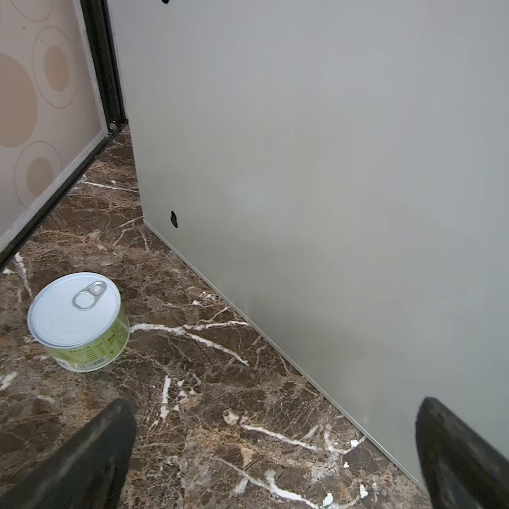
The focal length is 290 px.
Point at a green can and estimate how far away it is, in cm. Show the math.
Pixel: (77, 319)
Opposite edges: (63, 277), (94, 369)
Span in pixels = √((94 − 63)² + (369 − 277)²) = 97 px
True span ≈ 9.3 cm
Depth = focal length × true span ÷ span in pixels = 290 × 9.3 ÷ 97 = 27.8 cm
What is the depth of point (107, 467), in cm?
8.0
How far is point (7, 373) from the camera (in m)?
0.281
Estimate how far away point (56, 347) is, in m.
0.249
